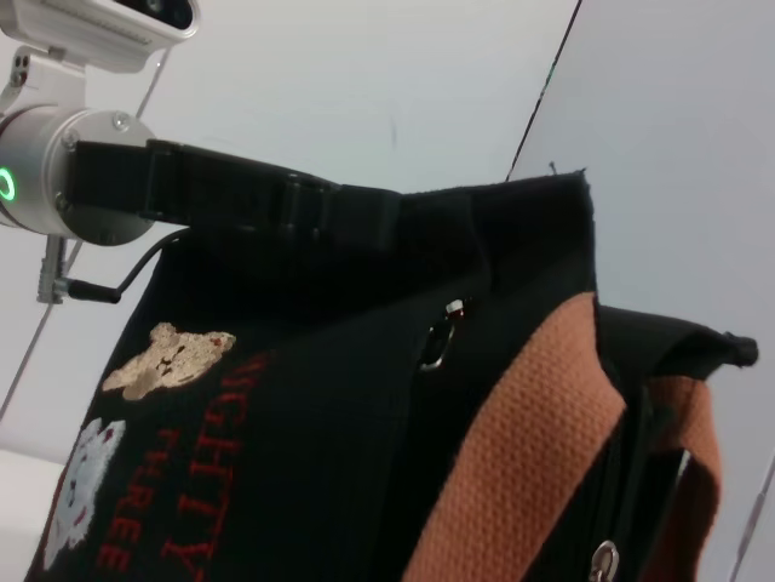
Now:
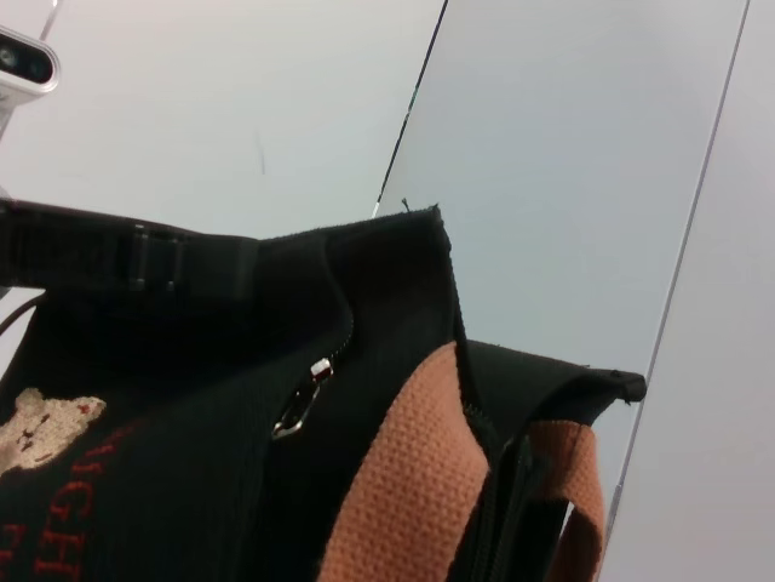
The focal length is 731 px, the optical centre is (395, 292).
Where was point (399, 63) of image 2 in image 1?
[535, 40]
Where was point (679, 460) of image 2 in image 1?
out of view
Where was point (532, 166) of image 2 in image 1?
[677, 148]
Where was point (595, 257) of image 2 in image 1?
[745, 248]
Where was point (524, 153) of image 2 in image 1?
[669, 134]
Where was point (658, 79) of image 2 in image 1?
out of view
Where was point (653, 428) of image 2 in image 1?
out of view
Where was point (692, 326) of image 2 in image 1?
out of view
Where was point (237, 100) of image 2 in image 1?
[370, 75]
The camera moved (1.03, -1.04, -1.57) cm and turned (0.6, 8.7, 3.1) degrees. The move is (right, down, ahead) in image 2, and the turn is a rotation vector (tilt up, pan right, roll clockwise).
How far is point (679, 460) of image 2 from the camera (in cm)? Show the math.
Same point in image 1: out of view, so can't triangulate
Depth by eye ≈ 53.2 cm
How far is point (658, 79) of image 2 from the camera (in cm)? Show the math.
Same point in image 1: out of view, so can't triangulate
Depth by eye ≈ 65.1 cm
